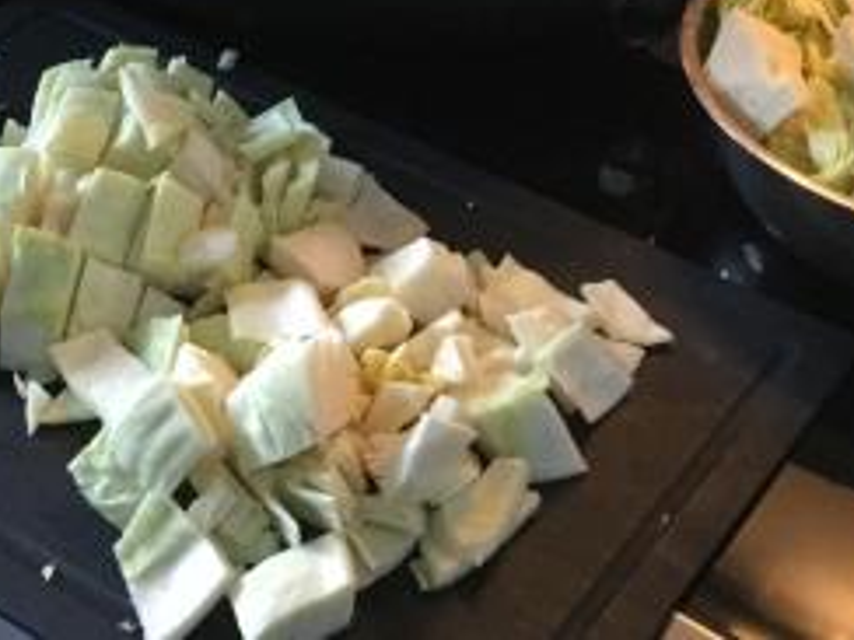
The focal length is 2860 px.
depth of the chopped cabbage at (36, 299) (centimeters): 91.3
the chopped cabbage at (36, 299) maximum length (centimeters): 4.4
